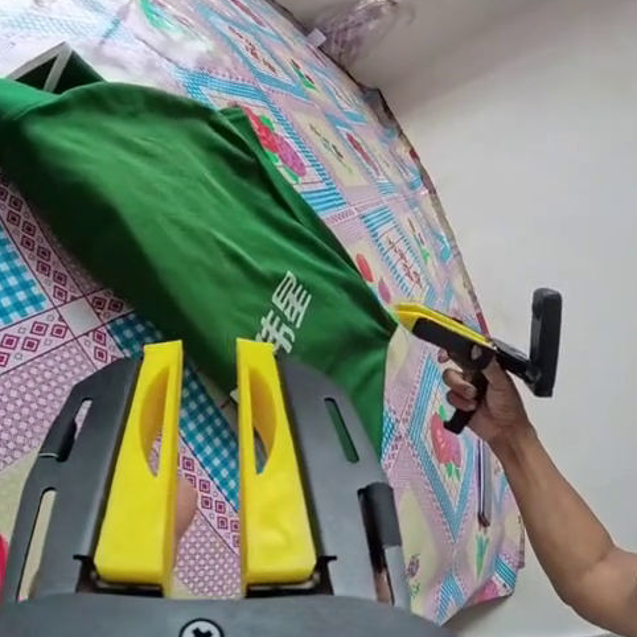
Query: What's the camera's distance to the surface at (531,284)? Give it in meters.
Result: 1.25
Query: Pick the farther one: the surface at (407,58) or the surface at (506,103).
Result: surface at (407,58)
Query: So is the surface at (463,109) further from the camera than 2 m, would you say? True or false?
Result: False
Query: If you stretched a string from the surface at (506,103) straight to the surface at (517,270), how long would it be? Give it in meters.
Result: 0.76
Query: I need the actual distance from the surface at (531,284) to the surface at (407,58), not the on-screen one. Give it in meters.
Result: 1.29
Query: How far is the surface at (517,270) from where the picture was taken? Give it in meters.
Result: 1.30
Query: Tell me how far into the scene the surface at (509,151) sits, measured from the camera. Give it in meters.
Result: 1.40
